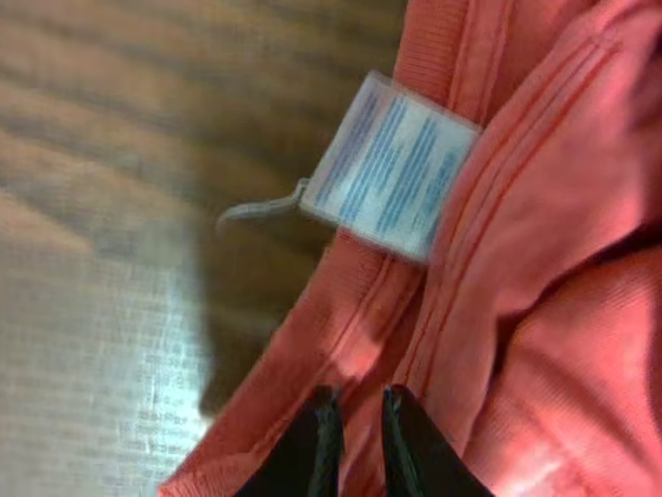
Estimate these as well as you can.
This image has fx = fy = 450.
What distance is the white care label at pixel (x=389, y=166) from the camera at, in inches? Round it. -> Roughly 4 in from the viewpoint.
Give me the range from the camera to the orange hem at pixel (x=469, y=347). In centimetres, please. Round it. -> 10 cm.
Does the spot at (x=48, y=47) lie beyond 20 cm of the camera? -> no
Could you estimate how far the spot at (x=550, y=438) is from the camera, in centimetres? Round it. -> Close to 10 cm.
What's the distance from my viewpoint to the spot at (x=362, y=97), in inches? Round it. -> Its depth is about 4 in.
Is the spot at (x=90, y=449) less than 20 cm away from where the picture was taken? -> yes
